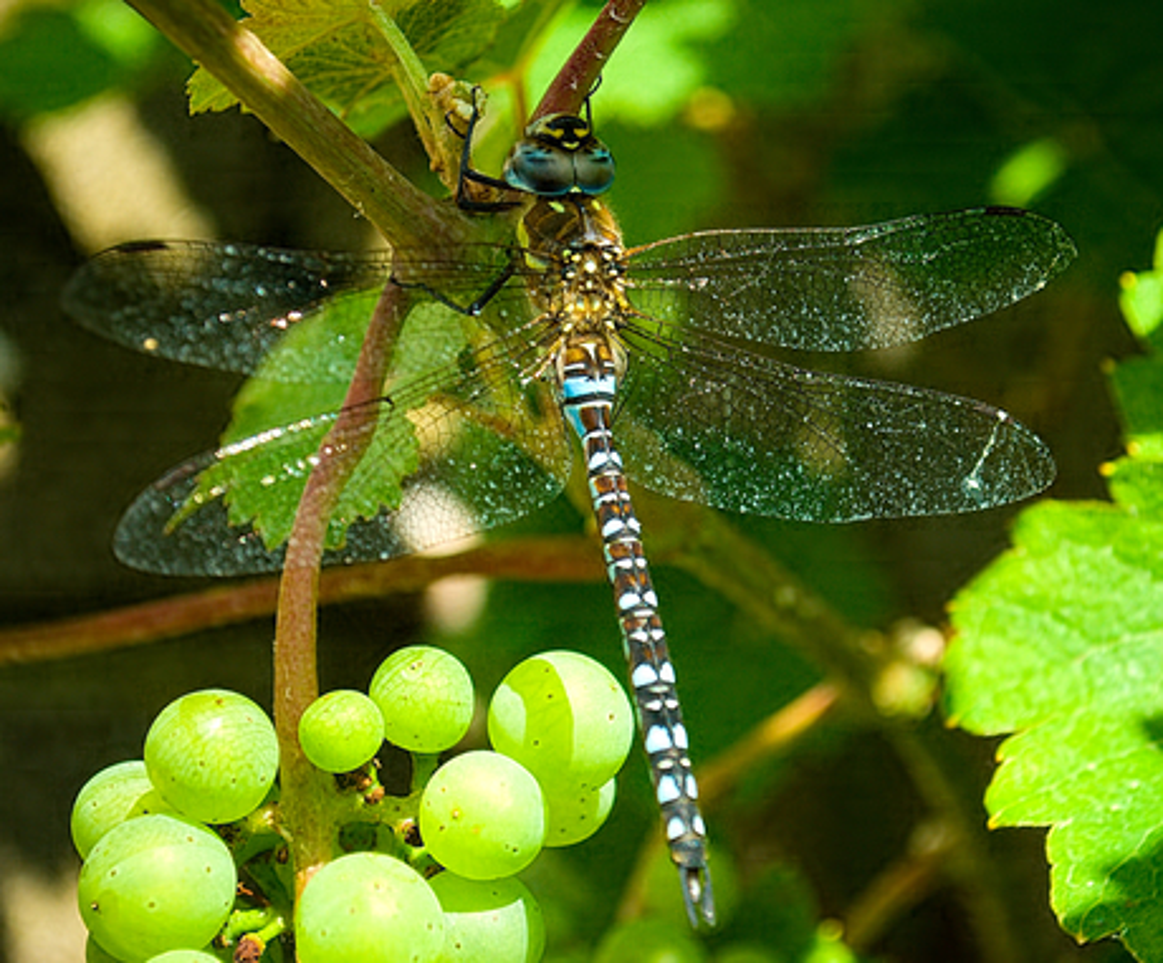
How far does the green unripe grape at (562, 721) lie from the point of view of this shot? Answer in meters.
0.158 metres

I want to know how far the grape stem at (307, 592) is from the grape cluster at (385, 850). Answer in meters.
0.021 metres

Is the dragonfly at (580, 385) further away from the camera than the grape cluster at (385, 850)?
yes

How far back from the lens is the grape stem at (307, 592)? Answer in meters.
0.158 metres

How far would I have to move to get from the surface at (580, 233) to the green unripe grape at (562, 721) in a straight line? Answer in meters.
0.064 metres

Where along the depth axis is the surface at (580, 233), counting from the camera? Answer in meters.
0.204 metres

